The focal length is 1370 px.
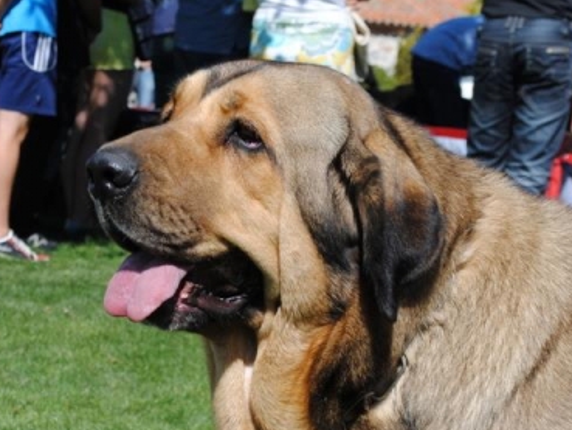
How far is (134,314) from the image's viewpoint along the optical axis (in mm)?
3501

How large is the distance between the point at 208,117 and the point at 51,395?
2.82m

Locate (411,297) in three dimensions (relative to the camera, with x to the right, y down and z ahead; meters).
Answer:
(0.30, 0.20, 3.29)

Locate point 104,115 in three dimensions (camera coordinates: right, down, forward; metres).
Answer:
(-1.36, -0.75, 10.25)

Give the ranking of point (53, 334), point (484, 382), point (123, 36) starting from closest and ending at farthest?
1. point (484, 382)
2. point (53, 334)
3. point (123, 36)

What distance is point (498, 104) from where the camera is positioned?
773 cm

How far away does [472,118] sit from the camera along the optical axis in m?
7.81

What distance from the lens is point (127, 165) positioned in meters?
3.31

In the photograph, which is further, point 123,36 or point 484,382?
point 123,36

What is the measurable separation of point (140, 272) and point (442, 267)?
782 mm

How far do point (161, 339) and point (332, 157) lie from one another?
12.7 feet

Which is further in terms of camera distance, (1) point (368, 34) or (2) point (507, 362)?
(1) point (368, 34)

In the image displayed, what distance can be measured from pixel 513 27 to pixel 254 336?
4454 millimetres

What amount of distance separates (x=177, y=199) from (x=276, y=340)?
438 mm

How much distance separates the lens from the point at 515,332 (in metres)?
3.29

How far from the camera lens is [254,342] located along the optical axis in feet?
11.8

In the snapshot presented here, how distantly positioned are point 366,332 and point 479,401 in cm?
31

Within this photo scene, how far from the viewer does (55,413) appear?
5697 millimetres

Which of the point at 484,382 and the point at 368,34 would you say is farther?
the point at 368,34

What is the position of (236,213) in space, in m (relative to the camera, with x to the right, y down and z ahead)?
(-0.12, 0.00, 3.39)

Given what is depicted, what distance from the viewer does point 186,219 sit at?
11.0 ft

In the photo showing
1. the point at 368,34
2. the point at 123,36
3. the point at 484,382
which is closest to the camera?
the point at 484,382

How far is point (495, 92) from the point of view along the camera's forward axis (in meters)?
7.68
